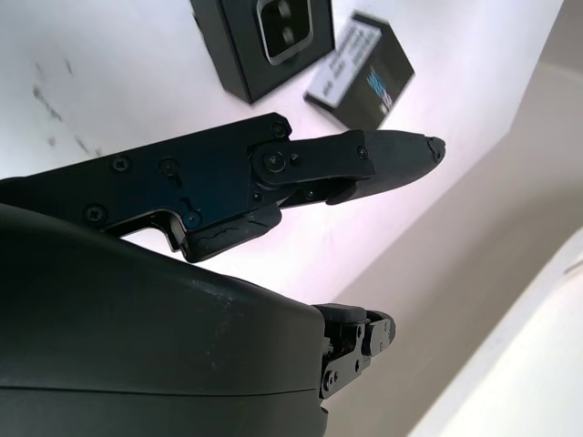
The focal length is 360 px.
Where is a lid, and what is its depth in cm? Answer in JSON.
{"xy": [360, 76], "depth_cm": 32.1}
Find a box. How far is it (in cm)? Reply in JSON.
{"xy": [272, 35], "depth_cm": 23.4}
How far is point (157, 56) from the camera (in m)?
0.230
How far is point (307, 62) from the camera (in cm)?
26.6
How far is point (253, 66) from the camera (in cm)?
23.8
